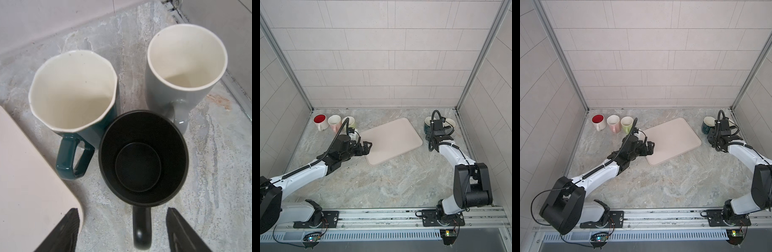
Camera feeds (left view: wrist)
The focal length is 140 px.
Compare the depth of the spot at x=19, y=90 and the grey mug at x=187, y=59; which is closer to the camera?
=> The grey mug at x=187, y=59 is nearer the lens.
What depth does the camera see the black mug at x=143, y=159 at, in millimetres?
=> Close to 204 millimetres.
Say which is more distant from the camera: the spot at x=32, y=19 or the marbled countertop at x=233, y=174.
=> My answer is the spot at x=32, y=19.
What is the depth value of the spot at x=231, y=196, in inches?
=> Depth: 8 inches.
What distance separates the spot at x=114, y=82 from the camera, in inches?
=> Maybe 5 inches.
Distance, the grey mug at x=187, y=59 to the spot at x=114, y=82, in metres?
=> Around 0.11 metres, point to point.
